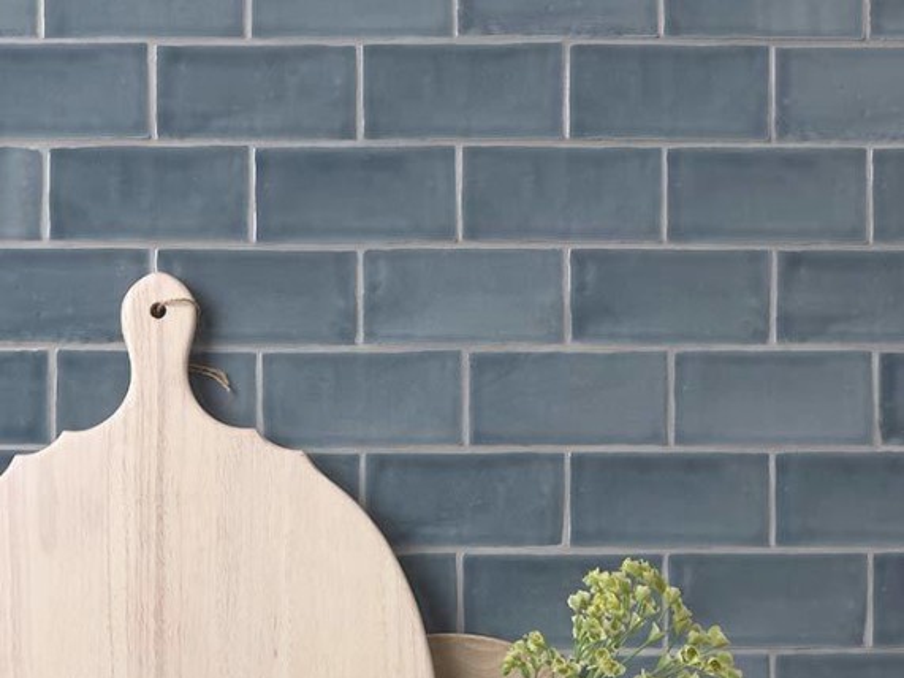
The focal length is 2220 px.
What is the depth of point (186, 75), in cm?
163.5
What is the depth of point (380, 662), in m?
1.589
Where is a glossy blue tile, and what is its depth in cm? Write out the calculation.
Position in the image: (269, 293)
Endpoints: (159, 266), (355, 304)
Span in pixels = sqrt((355 - 159)^2 + (304 - 266)^2) = 200 px
Physical span ≈ 14.7 cm
Distance from the camera = focal length * physical span / span in pixels = 2220 * 14.7 / 200 = 163.2 cm
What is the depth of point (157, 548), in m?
1.595
